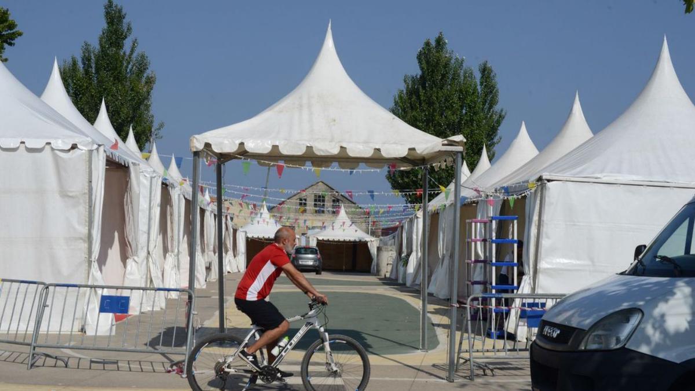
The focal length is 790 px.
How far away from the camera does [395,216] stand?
1700 inches

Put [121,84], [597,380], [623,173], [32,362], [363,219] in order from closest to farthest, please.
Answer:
[597,380] → [32,362] → [623,173] → [121,84] → [363,219]

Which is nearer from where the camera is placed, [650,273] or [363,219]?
[650,273]

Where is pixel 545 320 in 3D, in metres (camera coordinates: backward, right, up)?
(-6.55, 1.65, -1.04)

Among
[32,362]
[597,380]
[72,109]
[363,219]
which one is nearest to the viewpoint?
[597,380]

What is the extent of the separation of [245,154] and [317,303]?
424 cm

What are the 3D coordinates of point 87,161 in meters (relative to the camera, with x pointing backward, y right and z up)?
(-12.45, -4.12, 0.53)

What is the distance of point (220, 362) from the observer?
7918 mm

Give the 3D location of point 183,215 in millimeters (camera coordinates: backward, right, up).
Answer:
(-21234, -4436, -548)

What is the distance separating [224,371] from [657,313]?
4254 mm

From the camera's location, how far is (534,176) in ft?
46.6

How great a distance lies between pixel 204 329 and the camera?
1354 centimetres

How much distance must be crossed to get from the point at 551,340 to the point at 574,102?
51.9 ft

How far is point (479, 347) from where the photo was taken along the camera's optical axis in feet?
35.1

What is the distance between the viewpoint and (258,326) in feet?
26.6

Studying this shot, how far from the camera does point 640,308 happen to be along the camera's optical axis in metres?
5.72

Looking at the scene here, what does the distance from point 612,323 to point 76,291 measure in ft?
29.7

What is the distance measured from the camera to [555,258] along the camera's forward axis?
13.4m

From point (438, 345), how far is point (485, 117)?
3480 centimetres

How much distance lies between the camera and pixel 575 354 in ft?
19.2

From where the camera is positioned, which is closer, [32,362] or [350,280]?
[32,362]

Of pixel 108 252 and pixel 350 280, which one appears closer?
pixel 108 252

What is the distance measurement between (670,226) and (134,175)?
35.4 feet
